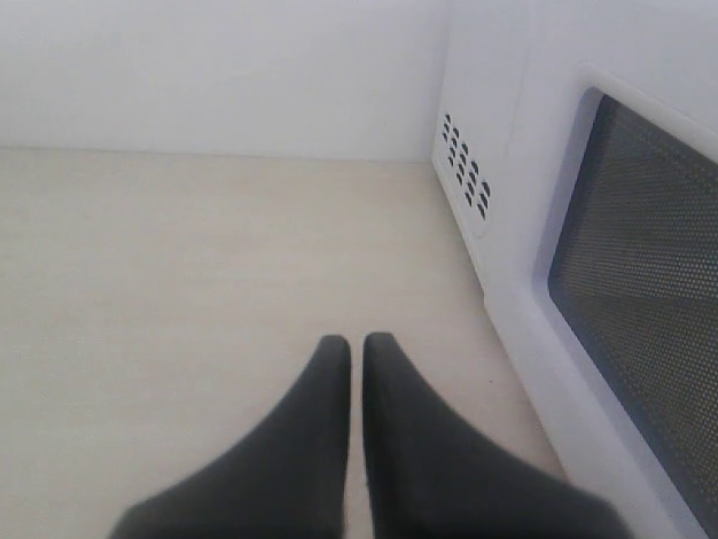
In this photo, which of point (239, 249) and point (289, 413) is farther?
point (239, 249)

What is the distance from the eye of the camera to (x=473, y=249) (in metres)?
0.461

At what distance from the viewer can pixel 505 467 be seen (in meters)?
0.068

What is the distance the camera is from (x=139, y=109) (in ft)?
1.967

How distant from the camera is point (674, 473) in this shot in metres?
0.238

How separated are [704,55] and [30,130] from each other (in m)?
0.631

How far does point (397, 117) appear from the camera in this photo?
61.5 centimetres

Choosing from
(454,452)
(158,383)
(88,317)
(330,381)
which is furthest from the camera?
(88,317)

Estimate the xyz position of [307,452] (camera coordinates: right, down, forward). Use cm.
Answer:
(-0.6, 2.3, 7.2)

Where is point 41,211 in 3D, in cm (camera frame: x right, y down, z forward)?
(-28.5, -5.2, 51.0)

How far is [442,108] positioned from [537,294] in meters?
0.297

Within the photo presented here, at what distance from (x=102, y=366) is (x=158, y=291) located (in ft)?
0.266

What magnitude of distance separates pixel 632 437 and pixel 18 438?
31.4 centimetres

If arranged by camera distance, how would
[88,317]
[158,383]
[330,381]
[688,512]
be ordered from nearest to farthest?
1. [330,381]
2. [688,512]
3. [158,383]
4. [88,317]

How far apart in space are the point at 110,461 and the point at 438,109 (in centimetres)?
46.4

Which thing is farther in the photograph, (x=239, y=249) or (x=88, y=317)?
(x=239, y=249)

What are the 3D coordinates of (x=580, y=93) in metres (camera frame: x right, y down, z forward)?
(0.120, -0.095, 0.305)

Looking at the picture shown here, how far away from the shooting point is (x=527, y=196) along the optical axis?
14.18 inches

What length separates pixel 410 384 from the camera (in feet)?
0.305

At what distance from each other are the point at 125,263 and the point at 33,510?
0.216 meters

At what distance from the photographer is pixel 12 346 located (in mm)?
371

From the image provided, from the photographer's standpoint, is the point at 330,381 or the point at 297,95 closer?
the point at 330,381

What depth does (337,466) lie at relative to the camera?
0.071 metres
